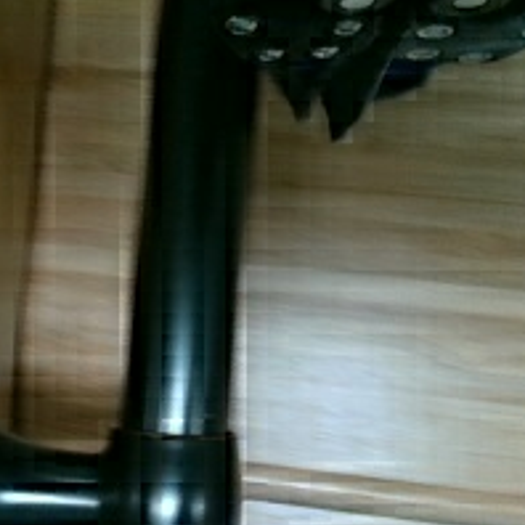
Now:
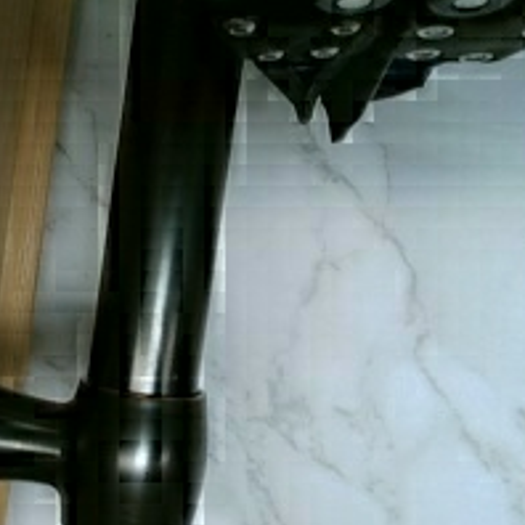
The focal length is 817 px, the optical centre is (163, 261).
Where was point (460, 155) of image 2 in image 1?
out of view
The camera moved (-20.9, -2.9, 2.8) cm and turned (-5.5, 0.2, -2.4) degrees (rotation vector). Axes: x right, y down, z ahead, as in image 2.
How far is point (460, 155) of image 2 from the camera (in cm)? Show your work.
Same point in image 1: out of view, so can't triangulate
Depth by eye ≈ 22.3 cm
